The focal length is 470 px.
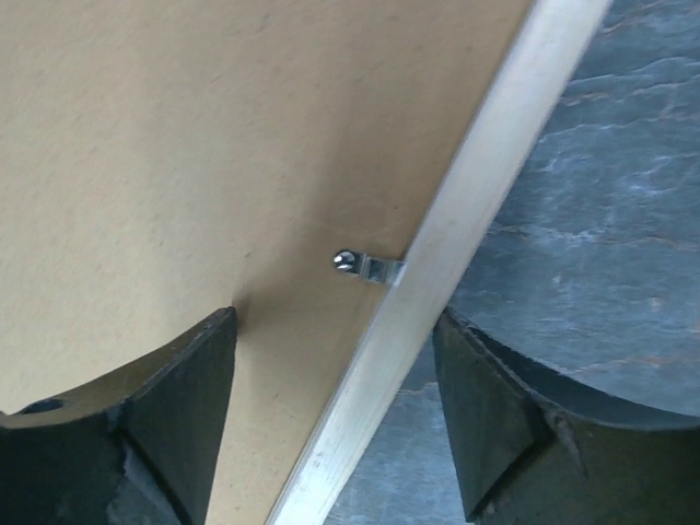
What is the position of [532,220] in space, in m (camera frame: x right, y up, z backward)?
(0.057, 0.013, -0.149)

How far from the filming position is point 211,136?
0.147 m

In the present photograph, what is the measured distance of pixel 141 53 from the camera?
141 mm

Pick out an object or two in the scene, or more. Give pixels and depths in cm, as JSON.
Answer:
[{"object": "metal clip", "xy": [364, 266], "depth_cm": 15.5}, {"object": "rail", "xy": [490, 164], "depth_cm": 14.3}]

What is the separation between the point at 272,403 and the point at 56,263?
0.295 feet

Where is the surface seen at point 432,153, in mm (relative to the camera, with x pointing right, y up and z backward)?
(25, 33, -145)

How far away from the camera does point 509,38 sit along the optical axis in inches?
5.31

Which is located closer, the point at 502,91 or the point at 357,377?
the point at 502,91

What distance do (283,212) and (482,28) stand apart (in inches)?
3.13

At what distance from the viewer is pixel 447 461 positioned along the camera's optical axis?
174mm

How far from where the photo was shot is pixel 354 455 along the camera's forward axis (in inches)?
6.81

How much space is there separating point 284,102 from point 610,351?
13.4 centimetres

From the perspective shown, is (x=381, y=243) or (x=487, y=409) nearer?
(x=487, y=409)

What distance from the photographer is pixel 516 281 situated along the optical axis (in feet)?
0.508

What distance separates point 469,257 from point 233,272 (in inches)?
3.06

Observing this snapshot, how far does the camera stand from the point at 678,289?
0.153m

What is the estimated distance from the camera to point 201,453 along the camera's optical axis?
0.108 metres
